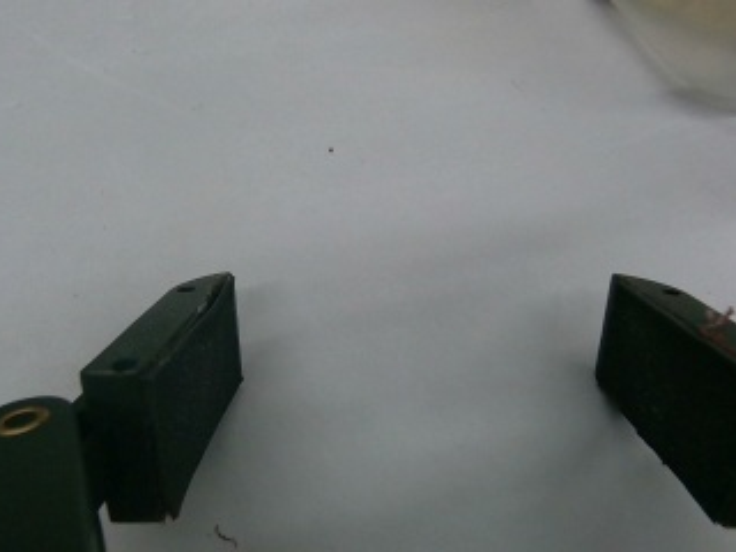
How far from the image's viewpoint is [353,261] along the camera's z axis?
0.120 m

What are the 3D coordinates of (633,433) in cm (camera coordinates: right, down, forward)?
(5.3, 3.2, 9.9)

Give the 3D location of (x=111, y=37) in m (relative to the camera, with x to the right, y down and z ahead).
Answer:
(-0.082, -0.077, 0.160)

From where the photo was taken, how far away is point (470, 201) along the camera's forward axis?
0.128 metres

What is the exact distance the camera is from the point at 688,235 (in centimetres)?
12.2

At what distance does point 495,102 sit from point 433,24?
3.9cm

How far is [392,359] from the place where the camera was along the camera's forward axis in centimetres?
10.8

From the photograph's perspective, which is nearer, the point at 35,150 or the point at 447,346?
the point at 447,346

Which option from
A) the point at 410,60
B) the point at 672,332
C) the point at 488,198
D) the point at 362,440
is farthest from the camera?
the point at 410,60

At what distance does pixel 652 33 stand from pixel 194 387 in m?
0.170

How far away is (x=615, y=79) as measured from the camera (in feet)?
0.485

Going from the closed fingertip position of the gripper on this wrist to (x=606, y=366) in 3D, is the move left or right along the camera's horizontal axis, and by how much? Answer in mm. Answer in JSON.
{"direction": "right", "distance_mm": 38}

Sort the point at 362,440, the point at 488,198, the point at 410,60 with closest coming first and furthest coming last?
the point at 362,440, the point at 488,198, the point at 410,60

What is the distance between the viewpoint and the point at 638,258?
11.9 centimetres

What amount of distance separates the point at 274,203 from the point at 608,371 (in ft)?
0.281

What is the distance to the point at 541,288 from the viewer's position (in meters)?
0.116

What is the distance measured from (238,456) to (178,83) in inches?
4.35

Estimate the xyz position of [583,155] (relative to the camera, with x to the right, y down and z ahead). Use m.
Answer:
(0.058, -0.033, 0.134)

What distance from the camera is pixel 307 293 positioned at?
11.6 centimetres

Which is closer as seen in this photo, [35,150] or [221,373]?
[221,373]

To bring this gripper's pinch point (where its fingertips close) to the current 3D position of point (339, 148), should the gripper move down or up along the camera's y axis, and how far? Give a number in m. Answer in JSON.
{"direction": "up", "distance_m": 0.042}

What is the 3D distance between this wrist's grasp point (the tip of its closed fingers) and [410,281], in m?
0.007

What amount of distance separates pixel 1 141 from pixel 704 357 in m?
0.172

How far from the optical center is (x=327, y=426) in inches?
4.00

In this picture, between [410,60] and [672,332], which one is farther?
[410,60]

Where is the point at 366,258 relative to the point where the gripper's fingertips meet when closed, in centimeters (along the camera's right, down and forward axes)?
(-1.0, -1.2, 0.7)
